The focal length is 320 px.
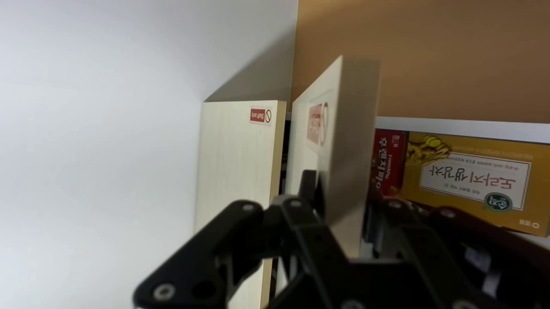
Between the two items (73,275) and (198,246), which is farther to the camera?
(73,275)

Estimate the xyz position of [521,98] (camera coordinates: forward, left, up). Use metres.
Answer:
(0.496, -0.385, 0.090)

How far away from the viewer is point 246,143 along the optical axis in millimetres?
642

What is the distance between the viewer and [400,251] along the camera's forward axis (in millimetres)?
107

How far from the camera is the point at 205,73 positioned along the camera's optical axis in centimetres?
98.2

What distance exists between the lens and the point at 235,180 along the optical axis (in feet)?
2.279

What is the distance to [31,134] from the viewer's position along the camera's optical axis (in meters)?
0.791

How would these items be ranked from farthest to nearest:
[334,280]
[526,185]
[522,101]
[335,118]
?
[522,101] → [526,185] → [335,118] → [334,280]

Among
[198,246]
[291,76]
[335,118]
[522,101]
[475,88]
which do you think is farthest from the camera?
[291,76]

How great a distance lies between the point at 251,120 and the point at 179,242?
60.3 centimetres

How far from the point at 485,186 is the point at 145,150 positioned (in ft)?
2.824

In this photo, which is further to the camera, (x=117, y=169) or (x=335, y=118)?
(x=117, y=169)

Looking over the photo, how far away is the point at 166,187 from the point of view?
0.983 m

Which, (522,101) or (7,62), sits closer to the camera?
(522,101)

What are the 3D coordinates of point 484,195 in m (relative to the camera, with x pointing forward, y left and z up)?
(0.310, -0.204, -0.039)

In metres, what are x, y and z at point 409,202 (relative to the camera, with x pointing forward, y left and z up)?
(0.376, -0.158, -0.055)

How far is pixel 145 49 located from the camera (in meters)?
0.889

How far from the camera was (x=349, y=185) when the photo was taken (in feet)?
0.468

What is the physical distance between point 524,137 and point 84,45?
0.936 metres

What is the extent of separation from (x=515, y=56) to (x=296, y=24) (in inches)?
29.54

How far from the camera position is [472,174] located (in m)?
0.319

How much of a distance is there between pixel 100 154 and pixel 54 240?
260 millimetres

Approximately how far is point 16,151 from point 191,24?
0.568 meters
